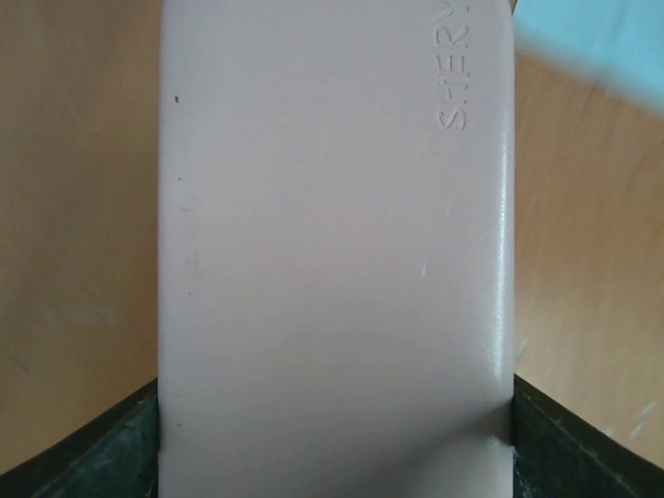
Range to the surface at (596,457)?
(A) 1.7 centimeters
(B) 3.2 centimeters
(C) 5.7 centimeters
C
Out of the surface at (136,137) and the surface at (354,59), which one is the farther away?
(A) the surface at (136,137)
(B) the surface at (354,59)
A
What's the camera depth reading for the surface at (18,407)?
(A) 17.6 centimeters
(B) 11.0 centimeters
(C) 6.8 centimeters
A
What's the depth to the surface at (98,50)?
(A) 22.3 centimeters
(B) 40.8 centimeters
A
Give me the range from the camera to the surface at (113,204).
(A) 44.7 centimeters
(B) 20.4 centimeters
B
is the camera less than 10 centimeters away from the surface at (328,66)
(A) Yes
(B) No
A
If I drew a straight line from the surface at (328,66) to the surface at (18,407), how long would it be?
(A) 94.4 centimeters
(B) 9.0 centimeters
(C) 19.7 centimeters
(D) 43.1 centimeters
C
